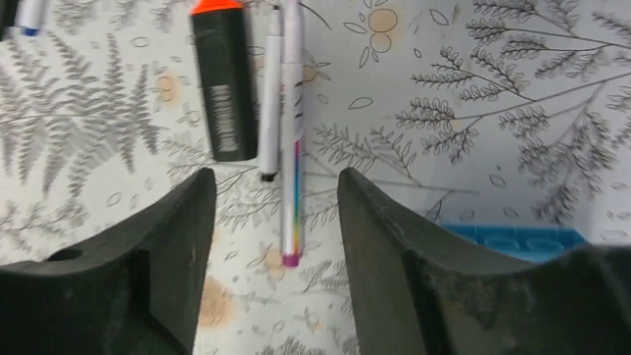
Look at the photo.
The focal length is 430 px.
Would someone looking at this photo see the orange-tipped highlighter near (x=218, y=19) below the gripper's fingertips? no
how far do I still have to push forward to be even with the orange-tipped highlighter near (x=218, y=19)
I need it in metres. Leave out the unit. 0.083
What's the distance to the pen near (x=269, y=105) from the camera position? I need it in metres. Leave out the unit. 0.207
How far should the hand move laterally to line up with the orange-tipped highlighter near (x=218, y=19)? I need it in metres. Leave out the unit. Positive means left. 0.028
